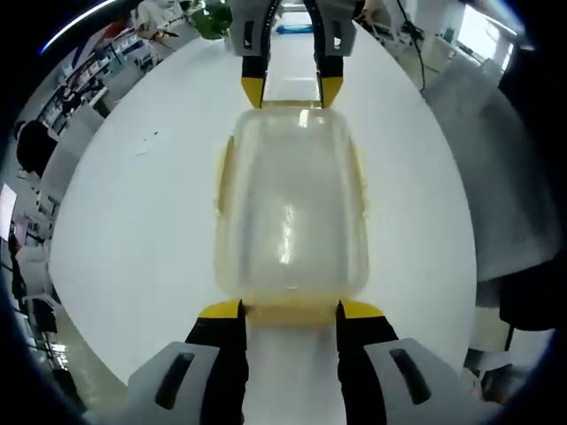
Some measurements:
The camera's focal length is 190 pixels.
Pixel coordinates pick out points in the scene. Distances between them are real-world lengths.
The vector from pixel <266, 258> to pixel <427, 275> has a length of 7.4 inches.
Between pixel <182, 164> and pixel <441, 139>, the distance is 18.0 inches.
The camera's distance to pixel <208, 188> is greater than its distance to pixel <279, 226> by 2.0 inches.
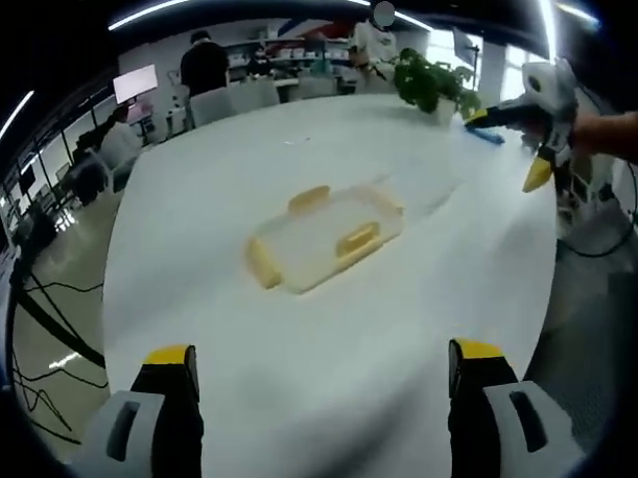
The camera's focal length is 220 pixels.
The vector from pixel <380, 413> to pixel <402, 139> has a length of 23.2 inches.
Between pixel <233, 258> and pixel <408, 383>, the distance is 8.9 inches.
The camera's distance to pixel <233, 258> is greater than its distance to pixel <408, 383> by 4.1 inches.
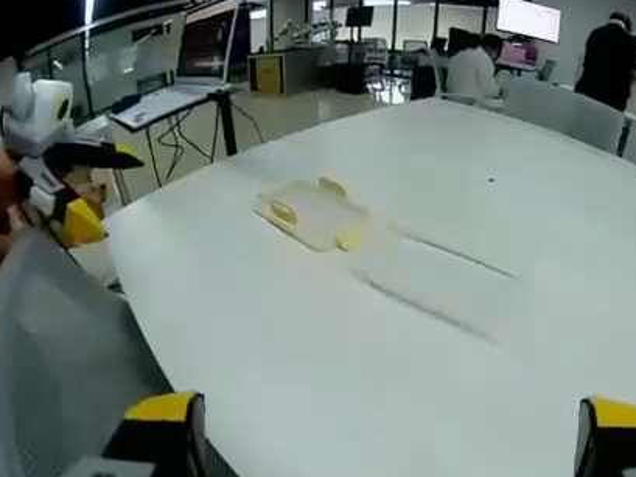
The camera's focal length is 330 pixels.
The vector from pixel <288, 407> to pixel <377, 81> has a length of 213.8 inches.
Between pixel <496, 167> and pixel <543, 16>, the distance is 106.3 inches.
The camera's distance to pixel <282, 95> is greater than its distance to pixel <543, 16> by 110.6 inches.
